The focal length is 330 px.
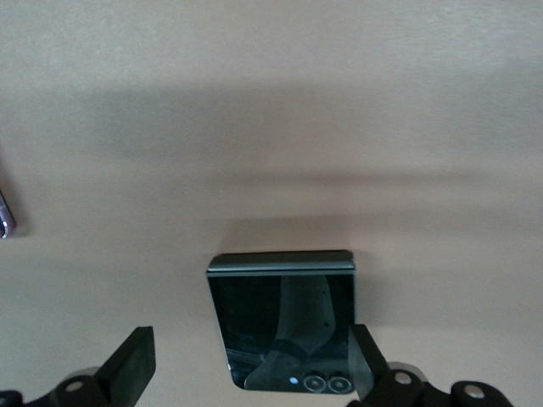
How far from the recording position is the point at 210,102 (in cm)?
14.2

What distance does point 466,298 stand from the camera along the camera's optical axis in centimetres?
16.2

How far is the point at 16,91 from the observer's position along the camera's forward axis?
0.154 m

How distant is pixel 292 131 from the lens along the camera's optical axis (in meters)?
0.142

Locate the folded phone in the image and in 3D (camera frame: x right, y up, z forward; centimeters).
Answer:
[284, 326], at (0.5, -6.1, 16.7)

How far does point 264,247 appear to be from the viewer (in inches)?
6.57

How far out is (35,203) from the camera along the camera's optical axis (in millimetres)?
177

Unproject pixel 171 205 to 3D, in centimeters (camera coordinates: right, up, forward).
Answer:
(-5.1, 0.1, 16.5)

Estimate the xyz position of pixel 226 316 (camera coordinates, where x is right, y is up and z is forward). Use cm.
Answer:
(-2.4, -5.7, 17.0)

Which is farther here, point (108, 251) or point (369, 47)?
point (108, 251)

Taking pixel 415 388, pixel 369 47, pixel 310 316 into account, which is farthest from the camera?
pixel 310 316

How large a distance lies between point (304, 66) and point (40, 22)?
11.4cm

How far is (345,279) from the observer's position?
15.2 cm

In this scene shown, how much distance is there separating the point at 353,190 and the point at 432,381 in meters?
0.126

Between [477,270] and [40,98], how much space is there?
0.222m

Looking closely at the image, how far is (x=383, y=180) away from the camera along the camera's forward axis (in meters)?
0.145

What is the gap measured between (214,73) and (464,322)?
0.171m

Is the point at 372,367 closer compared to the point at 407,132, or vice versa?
the point at 372,367
